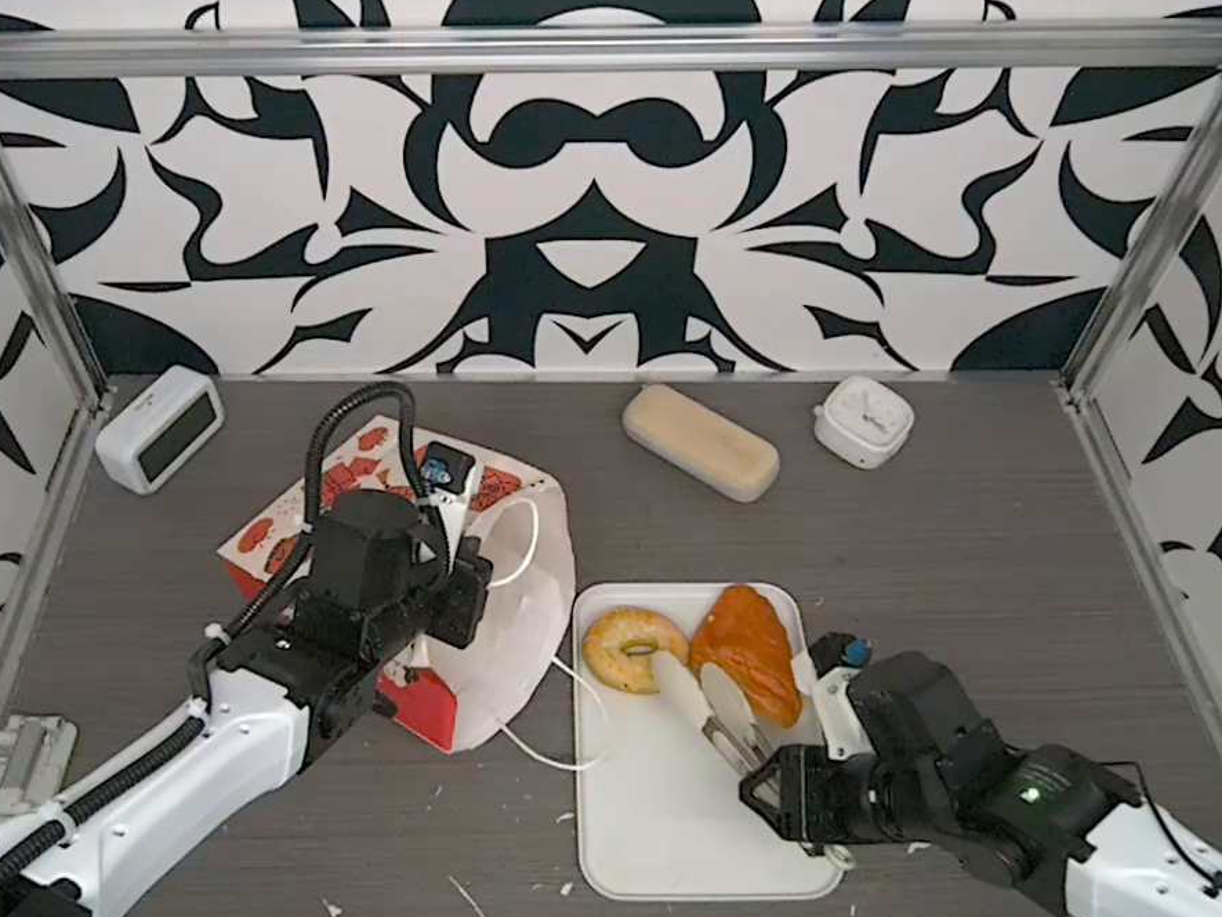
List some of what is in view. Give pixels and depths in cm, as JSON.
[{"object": "white digital alarm clock", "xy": [176, 420], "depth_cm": 110.0}, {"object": "beige oblong sponge block", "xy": [700, 442], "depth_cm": 112.7}, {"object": "small white lidded container", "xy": [859, 419], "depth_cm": 115.3}]
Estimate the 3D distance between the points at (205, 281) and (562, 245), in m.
0.401
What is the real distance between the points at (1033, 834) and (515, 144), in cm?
78.3
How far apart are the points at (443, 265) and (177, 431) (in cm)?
33.5
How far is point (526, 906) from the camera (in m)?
0.857
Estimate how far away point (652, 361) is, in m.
1.261
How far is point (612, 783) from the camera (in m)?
0.905
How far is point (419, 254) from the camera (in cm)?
114.5
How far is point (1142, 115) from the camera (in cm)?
101.6
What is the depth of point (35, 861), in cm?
44.9
